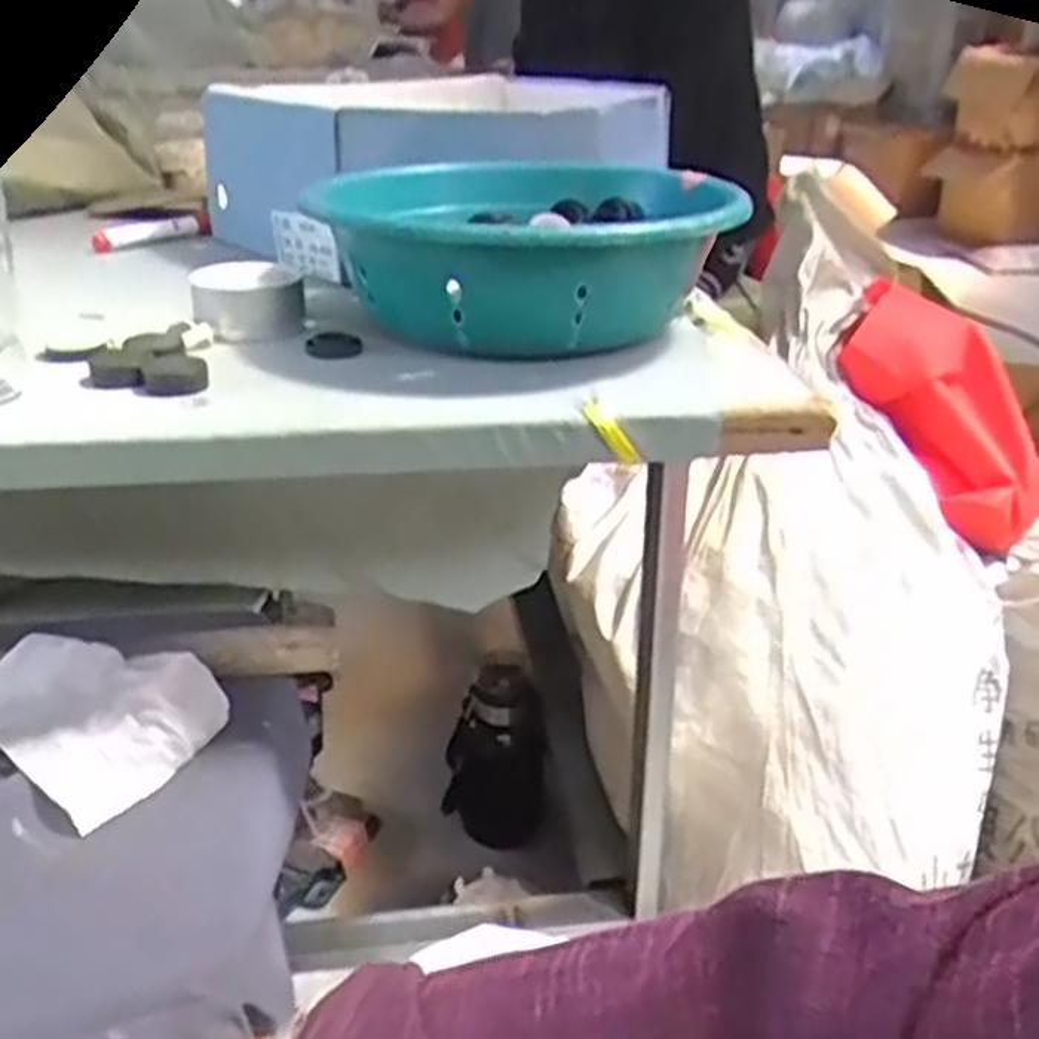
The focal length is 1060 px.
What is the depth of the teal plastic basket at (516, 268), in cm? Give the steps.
Endpoints: (300, 208), (752, 208)
Actual span ≈ 28.9 cm
Span in pixels = 752 - 300 = 452 px
Depth = focal length · actual span / span in pixels = 1060 · 28.9 / 452 = 67.8 cm
